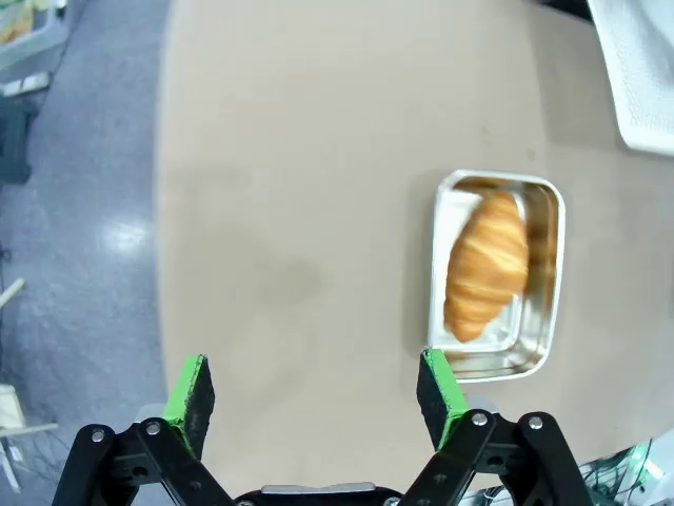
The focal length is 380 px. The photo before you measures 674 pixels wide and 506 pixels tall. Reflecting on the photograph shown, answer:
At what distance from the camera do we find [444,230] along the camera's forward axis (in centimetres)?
35.2

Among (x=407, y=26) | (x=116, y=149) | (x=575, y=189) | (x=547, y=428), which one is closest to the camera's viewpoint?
(x=547, y=428)

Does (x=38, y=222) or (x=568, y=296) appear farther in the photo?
(x=38, y=222)

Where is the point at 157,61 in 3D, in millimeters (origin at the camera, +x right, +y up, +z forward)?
(-604, 702, 1127)

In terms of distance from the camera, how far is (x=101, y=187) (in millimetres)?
1169

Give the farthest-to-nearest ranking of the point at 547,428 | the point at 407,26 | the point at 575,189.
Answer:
the point at 575,189 → the point at 407,26 → the point at 547,428

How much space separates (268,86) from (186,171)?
10.9 centimetres

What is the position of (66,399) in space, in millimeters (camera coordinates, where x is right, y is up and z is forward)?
(-1086, -571, 1252)

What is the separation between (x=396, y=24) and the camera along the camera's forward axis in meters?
0.324

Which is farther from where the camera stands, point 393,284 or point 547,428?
point 393,284

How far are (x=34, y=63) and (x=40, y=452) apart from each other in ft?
5.737

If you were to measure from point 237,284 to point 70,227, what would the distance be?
1205 mm

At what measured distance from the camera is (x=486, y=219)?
320mm

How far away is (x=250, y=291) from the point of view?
1.160ft

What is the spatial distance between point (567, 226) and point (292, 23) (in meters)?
0.353

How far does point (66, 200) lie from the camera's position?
1.167 metres

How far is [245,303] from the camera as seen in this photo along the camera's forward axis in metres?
0.355

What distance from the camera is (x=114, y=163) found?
45.79 inches

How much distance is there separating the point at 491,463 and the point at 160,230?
0.335 m

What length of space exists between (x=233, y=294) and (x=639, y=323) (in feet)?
1.659

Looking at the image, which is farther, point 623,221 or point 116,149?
point 116,149

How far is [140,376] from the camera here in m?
1.255

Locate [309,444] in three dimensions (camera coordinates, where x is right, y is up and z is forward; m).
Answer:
(-0.021, -0.197, 0.381)
